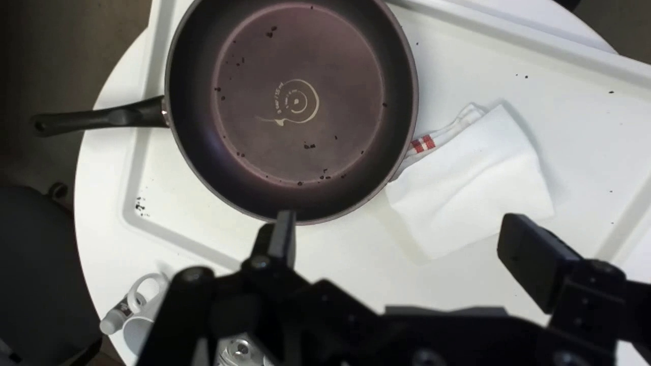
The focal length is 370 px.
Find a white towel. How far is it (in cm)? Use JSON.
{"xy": [473, 183], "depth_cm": 46.6}
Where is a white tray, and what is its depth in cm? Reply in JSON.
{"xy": [574, 121], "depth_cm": 43.1}
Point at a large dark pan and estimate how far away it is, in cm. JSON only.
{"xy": [305, 56], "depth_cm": 48.1}
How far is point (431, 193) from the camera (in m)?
0.47
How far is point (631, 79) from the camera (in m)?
0.40
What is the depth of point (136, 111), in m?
0.50
